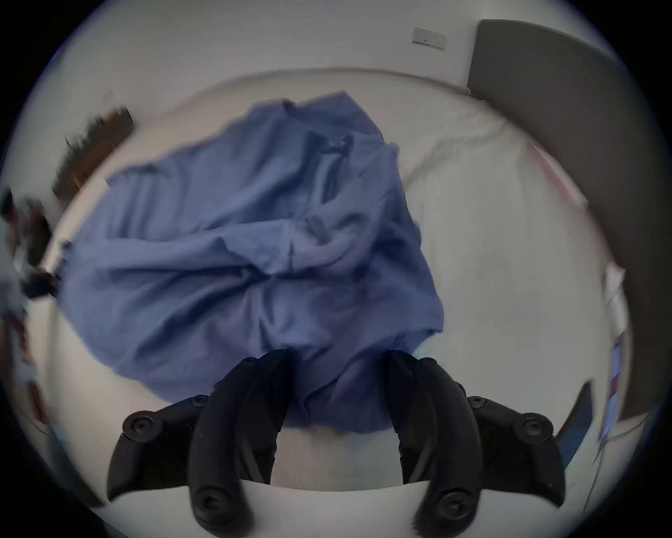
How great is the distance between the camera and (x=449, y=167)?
16.4 cm

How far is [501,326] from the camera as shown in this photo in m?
0.099

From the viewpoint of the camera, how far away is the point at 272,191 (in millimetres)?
214

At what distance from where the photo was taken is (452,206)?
0.141m

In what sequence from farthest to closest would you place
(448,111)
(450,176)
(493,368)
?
1. (448,111)
2. (450,176)
3. (493,368)

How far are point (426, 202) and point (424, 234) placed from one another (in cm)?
2.7

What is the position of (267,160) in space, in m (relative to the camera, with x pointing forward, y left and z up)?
(0.235, 0.094, 0.148)

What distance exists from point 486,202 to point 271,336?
0.757ft

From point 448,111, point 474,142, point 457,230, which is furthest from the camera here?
point 448,111

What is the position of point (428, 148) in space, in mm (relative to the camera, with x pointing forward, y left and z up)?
(179, -102, 133)

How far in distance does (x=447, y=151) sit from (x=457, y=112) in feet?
0.703

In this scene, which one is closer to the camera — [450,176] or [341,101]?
[450,176]

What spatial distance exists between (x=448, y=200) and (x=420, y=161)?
54 mm

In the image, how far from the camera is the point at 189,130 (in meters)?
0.260

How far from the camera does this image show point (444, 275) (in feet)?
0.395

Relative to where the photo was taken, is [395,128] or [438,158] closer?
[438,158]

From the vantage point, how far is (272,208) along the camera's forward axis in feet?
0.702

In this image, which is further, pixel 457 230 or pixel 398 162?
pixel 398 162

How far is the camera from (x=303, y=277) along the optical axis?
0.181 m

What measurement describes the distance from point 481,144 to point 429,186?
179 mm

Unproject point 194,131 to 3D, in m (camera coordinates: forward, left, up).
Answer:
(0.250, 0.268, 0.259)

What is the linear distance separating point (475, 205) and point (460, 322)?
0.357 feet

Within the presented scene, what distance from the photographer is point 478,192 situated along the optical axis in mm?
150
